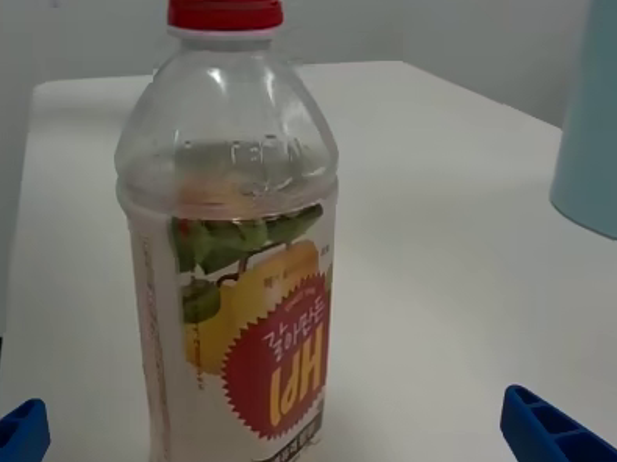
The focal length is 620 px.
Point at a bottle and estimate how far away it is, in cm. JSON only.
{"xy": [227, 186], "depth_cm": 16.2}
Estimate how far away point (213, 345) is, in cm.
18.4
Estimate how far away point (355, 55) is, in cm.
155.9
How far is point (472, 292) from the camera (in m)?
0.394
